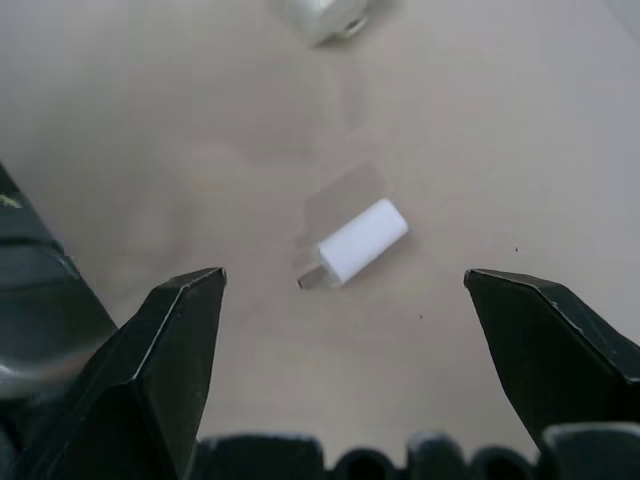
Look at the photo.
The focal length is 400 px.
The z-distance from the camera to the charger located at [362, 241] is 7.6 in.
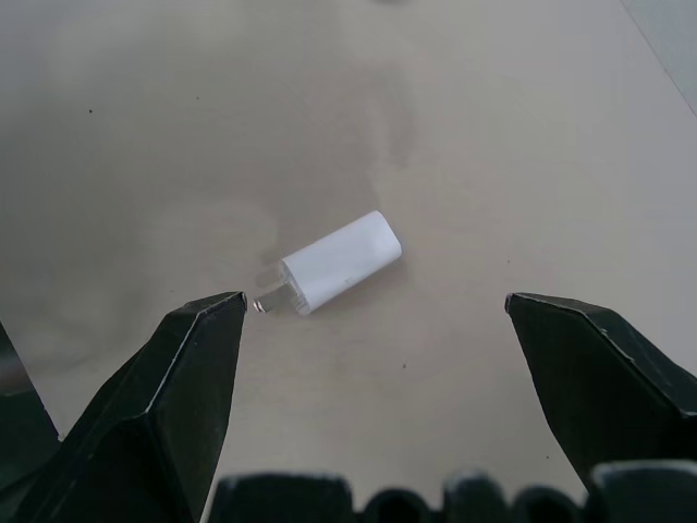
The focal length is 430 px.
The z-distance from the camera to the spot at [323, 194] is 7.9 in.
